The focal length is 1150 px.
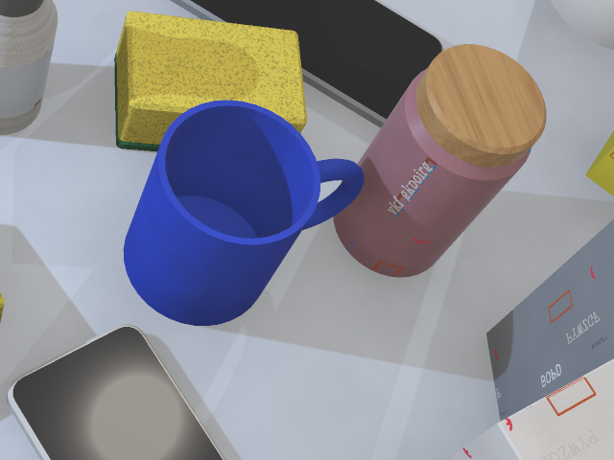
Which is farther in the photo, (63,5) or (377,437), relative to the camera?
(63,5)

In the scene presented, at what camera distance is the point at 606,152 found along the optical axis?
0.643 m

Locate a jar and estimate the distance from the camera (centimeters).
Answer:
(441, 158), 49.6 centimeters

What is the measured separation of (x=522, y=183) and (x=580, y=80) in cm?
9.5

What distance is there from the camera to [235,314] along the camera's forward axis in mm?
543

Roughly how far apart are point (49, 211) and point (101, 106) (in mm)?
67

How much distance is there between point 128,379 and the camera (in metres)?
0.510

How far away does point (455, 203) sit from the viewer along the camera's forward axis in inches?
20.36

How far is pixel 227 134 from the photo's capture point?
52.2cm

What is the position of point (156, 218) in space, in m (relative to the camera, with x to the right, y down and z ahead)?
(-0.064, -0.005, 0.489)

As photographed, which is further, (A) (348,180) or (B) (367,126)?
(B) (367,126)

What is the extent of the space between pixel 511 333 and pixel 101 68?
0.815ft

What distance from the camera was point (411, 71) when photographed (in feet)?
2.122

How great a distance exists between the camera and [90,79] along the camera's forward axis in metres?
0.588

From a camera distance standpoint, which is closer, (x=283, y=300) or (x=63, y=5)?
(x=283, y=300)

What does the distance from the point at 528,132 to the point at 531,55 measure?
0.701ft

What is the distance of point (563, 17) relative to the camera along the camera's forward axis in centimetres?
71.7

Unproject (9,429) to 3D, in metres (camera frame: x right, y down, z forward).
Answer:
(-0.127, 0.086, 0.491)
